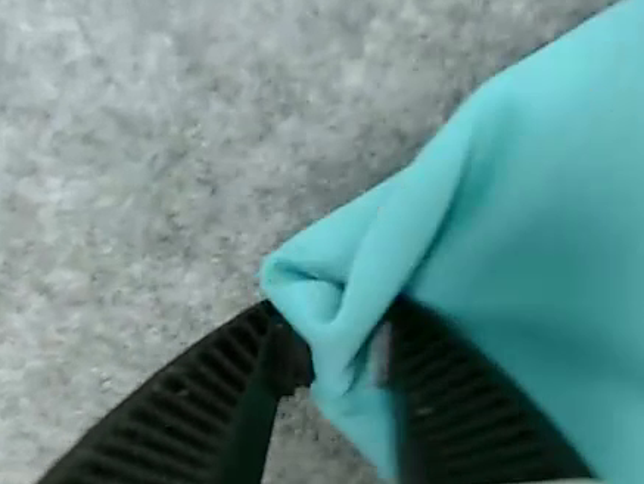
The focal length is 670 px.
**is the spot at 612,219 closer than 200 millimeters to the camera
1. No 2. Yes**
2

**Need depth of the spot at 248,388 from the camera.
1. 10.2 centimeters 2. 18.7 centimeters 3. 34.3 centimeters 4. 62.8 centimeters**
1

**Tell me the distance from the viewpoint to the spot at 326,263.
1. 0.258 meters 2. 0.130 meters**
2

